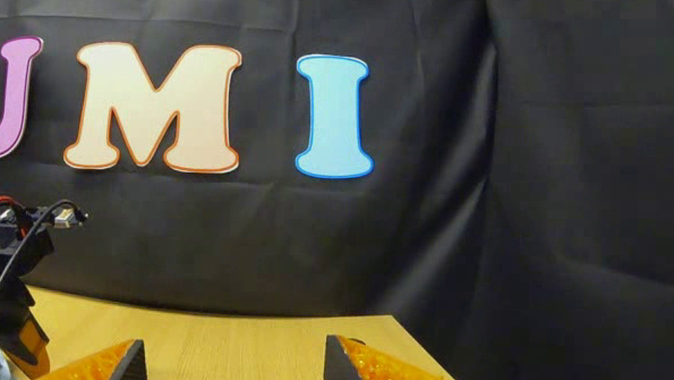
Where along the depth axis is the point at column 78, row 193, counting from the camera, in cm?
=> 57.3 centimeters
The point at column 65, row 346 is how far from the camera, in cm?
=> 41.8 centimeters
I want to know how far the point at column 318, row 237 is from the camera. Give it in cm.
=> 72.9 centimeters
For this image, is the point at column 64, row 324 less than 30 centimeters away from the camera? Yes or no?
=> no
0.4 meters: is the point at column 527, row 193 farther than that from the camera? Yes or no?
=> yes
